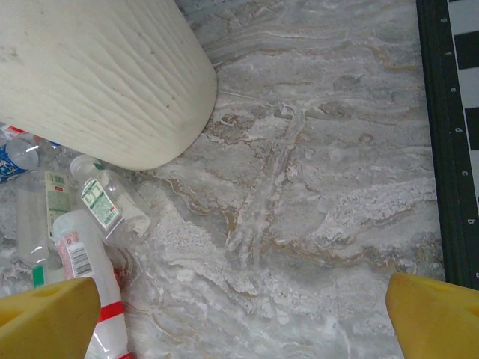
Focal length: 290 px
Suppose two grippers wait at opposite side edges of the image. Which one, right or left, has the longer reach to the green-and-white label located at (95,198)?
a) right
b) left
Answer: a
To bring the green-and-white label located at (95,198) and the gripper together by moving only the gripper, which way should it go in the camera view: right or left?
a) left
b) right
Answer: a
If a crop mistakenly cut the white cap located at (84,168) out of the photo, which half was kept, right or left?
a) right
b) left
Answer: a
